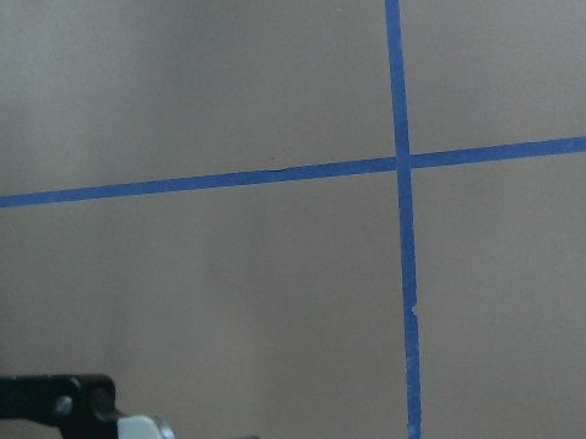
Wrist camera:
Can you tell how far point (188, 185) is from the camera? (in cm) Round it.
45 centimeters

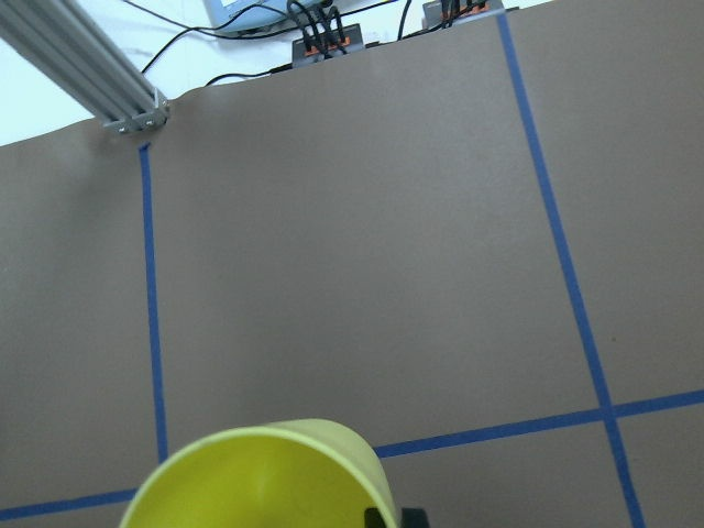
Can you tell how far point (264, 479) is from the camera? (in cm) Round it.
17 centimeters

